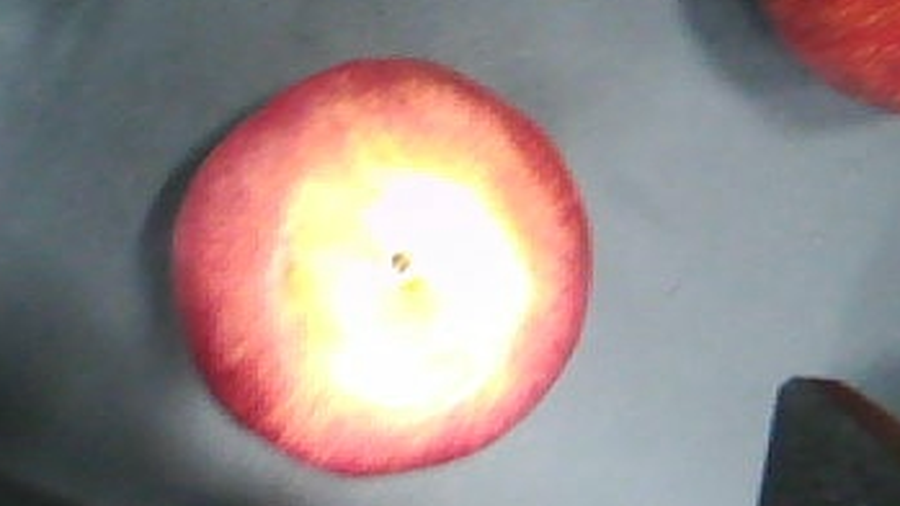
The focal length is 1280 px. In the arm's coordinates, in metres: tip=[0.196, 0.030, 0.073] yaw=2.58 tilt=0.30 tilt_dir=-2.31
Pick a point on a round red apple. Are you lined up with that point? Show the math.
Round red apple: at (380, 254)
Where the gripper would land: (329, 267)
Gap right in the image ≈ 0.009 m
Gap up in the image ≈ 0.002 m
Image right, in the arm's axes = (cos(yaw), sin(yaw)) = (cos(2.58), sin(2.58)) = (-0.846, 0.533)
Image up, in the arm's axes = (-sin(yaw), cos(yaw)) = (-0.533, -0.846)
Move = gap right × image right + gap up × image up = 0.009 × (-0.846, 0.533) + 0.002 × (-0.533, -0.846) = (-0.009, 0.003) m
Target = tip + move = (0.196, 0.030) + (-0.009, 0.003) = (0.187, 0.033) m
Length of the move = √((-0.009)² + 0.003²) = 0.009 m
Lined up (within 0.02 m)? 0.009 < 0.02, so yes
